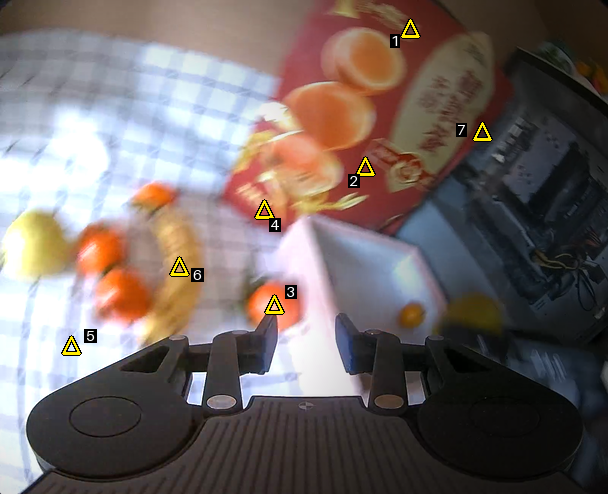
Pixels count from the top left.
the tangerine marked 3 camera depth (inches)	10
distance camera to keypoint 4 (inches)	14
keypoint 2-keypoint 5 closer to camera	keypoint 5
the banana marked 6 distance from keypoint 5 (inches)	5
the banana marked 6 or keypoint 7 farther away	keypoint 7
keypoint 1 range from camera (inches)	8
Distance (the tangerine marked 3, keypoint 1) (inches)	12
